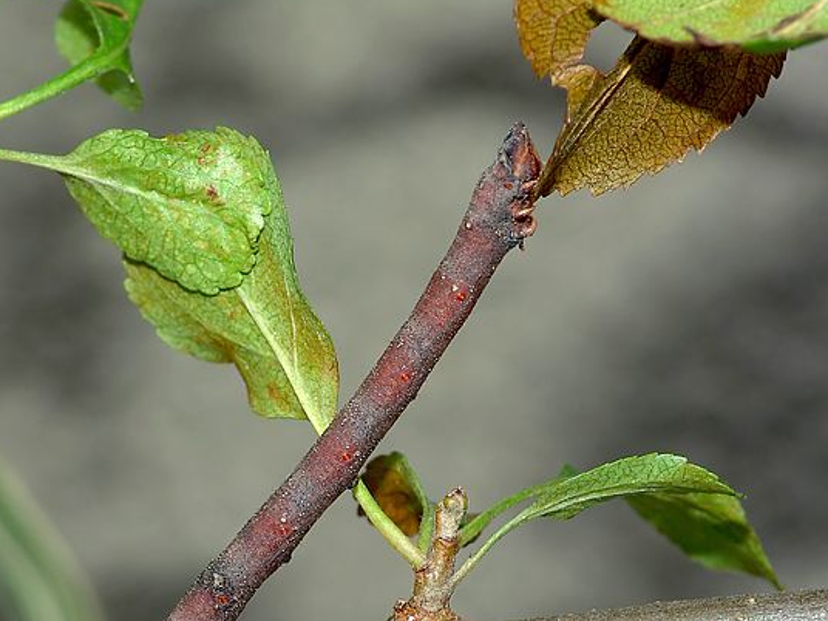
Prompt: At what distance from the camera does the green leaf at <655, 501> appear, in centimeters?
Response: Somewhere near 11.9 cm.

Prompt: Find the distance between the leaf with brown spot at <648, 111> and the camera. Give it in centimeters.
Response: Maybe 10.3 cm.

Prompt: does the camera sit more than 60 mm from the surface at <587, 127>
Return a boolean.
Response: true

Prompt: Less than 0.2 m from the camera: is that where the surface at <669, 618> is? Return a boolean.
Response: true

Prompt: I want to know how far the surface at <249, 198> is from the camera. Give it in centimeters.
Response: Roughly 10.8 cm.

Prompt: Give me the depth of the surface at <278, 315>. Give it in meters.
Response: It's about 0.112 m away.

